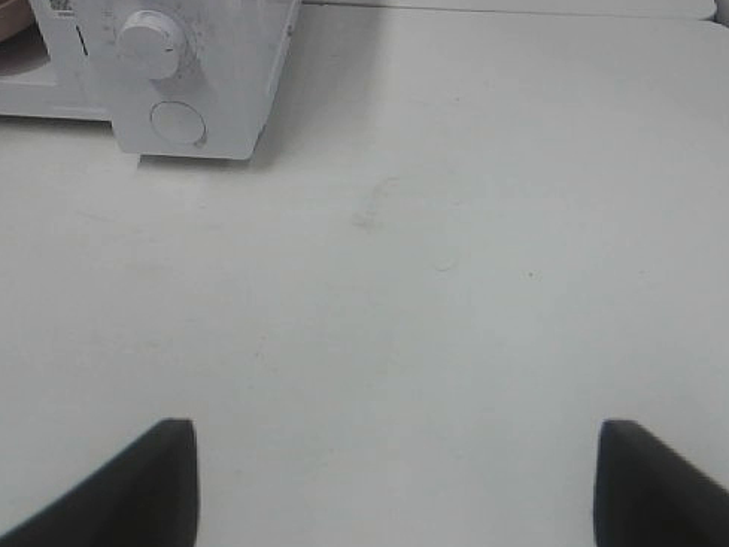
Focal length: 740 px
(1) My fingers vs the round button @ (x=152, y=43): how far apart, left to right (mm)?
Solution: 137 millimeters left, roughly.
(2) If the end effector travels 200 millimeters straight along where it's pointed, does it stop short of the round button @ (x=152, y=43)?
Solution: Yep
